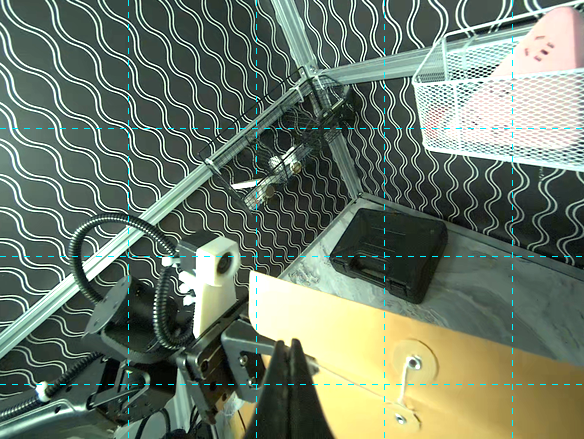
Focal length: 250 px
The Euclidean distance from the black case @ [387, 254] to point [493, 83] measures 14.7 inches.
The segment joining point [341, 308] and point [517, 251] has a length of 22.8 inches.
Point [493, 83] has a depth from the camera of 11.5 inches.
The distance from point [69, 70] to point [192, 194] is 12.0 inches.
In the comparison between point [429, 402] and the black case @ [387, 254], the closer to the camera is point [429, 402].
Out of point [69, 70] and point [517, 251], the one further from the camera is point [517, 251].
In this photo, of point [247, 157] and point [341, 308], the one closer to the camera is point [341, 308].
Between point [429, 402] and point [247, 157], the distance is 23.7 inches.
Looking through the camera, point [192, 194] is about 24.2 inches away.
